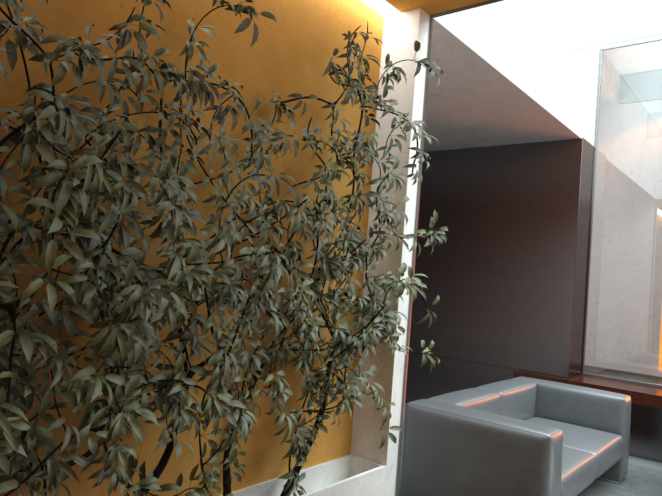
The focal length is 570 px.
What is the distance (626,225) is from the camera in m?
5.87

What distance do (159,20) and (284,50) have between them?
71 cm

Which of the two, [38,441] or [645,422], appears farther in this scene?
[645,422]

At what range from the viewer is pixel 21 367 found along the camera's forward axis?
5.63 ft

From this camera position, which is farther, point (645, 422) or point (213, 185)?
point (645, 422)

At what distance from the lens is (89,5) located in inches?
80.1

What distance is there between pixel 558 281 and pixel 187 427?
4.66 m

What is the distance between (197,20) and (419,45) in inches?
47.6

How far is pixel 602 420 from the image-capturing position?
4505mm

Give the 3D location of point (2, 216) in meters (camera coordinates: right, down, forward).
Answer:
(-0.90, -0.09, 1.56)

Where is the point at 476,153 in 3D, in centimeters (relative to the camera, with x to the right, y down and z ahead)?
(164, -107, 646)

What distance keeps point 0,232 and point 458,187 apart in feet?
18.3

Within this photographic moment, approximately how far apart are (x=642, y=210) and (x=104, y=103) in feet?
17.8

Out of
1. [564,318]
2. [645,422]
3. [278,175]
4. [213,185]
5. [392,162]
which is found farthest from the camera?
[564,318]

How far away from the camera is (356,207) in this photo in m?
3.30

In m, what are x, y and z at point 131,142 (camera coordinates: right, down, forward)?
(-0.65, -0.34, 1.85)

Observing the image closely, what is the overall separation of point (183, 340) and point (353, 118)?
1.70 metres

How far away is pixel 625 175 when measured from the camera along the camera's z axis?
591 cm

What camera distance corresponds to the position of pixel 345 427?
10.8ft

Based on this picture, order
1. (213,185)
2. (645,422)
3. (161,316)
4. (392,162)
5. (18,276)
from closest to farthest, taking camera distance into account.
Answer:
(161,316)
(18,276)
(213,185)
(392,162)
(645,422)

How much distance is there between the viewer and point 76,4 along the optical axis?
6.56 feet

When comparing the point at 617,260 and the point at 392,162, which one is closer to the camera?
the point at 392,162

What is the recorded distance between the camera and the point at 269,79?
2.73 metres
